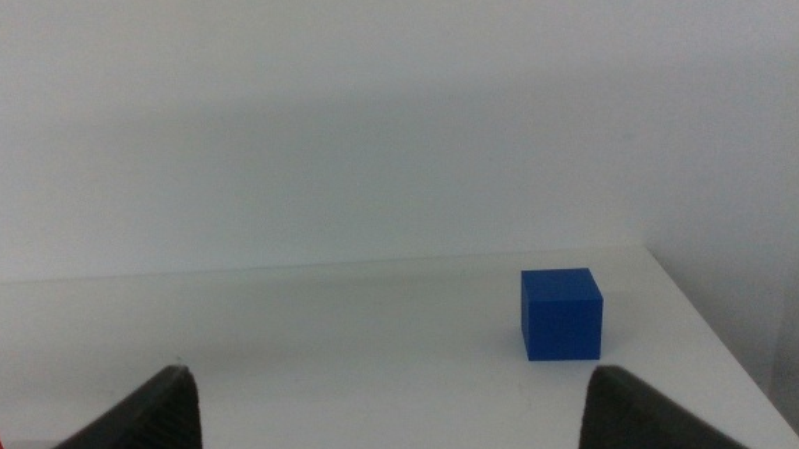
How wide is the blue cube from the gripper's point of view? Use a full sentence.
From the image, the width of the blue cube is estimated at 5.4 cm.

